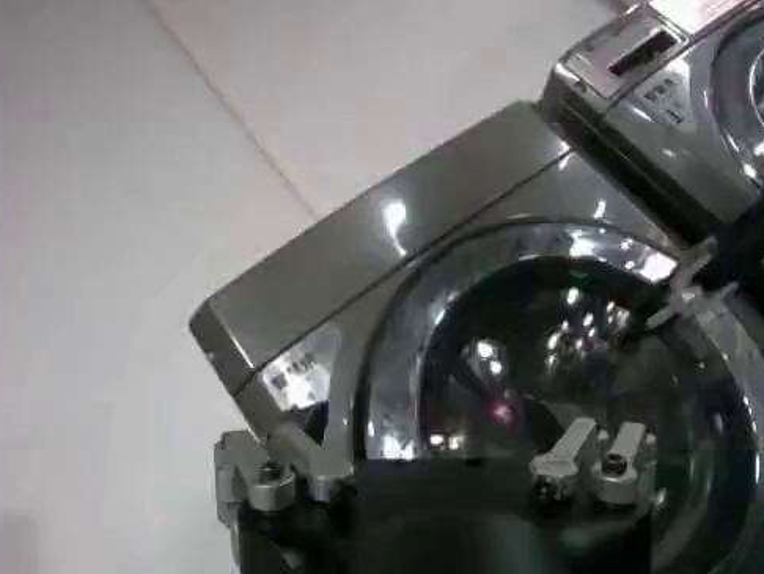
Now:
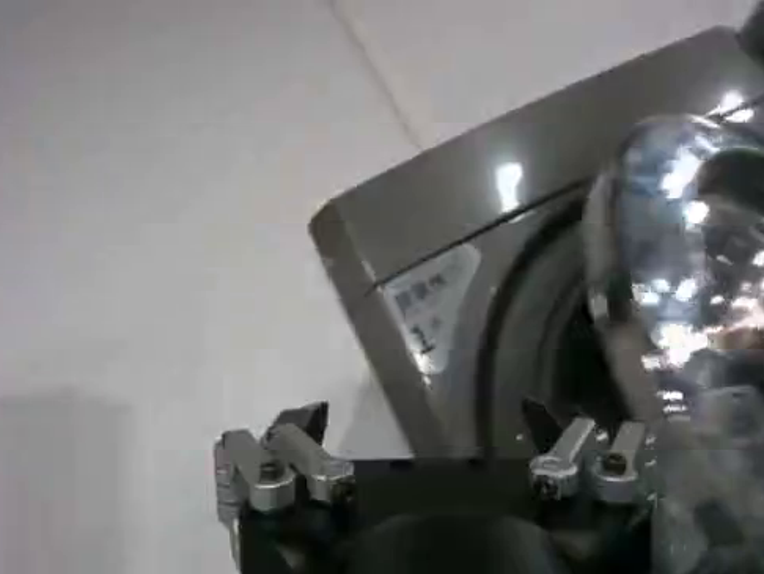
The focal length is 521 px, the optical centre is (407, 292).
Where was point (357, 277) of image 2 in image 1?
[237, 367]
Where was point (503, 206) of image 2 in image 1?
[358, 283]
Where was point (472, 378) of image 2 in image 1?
[349, 441]
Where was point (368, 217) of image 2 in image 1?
[240, 311]
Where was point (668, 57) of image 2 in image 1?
[481, 133]
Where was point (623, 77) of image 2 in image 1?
[446, 155]
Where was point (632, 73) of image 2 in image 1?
[453, 150]
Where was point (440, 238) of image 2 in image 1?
[307, 320]
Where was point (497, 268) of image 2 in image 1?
[359, 339]
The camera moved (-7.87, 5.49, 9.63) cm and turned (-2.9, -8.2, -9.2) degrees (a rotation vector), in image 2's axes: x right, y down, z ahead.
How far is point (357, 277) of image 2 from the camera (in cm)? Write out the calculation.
Same point in image 1: (237, 367)
Lens distortion: small
Corrected for the turn = (237, 367) rotated by (2.9, 8.2, 9.2) degrees = (309, 317)
Disparity in x = 309 - 357 = -48 px
Pixels from centre = 309 - 407 = -98 px
Depth = (focal length * move right - pixels from centre * move ahead) / disparity = (521 * (-7.87) - (-98) * 9.63) / (-48) = (-4100.27 - (-943.74)) / (-48) = -3156.53 / (-48) = 65.8 cm
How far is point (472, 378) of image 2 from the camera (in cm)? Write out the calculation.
Same point in image 1: (349, 441)
Lens distortion: small
Corrected for the turn = (349, 441) rotated by (2.9, 8.2, 9.2) degrees = (403, 407)
Disparity in x = 403 - 472 = -69 px
Pixels from centre = 403 - 407 = -4 px
Depth = (focal length * move right - pixels from centre * move ahead) / disparity = (521 * (-7.87) - (-4) * 9.63) / (-69) = (-4100.27 - (-38.52)) / (-69) = -4061.75 / (-69) = 58.9 cm
